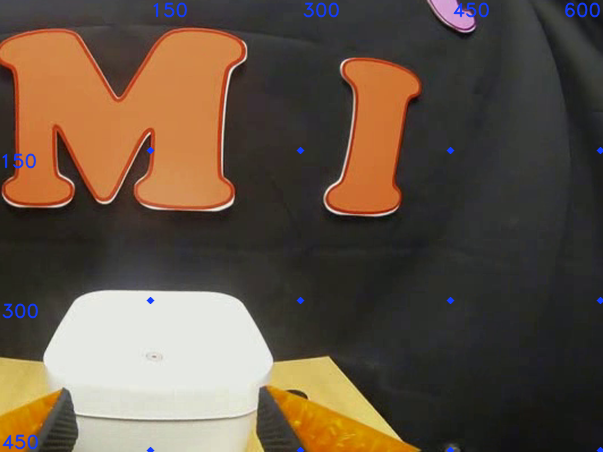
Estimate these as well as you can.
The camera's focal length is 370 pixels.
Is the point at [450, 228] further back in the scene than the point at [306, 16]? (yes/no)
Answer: Yes.
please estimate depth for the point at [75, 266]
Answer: About 18.3 in.
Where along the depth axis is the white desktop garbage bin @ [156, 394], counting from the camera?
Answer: About 8.4 in.
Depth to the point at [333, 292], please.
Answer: About 26.3 in.
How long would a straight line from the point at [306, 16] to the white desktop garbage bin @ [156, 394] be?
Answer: About 22.4 in.
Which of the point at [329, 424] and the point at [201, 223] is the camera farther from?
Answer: The point at [201, 223].
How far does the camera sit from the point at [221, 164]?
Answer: About 19.4 in.
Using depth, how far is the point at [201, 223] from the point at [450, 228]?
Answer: About 19.4 in.
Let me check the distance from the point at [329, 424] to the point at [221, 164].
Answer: About 17.1 in.
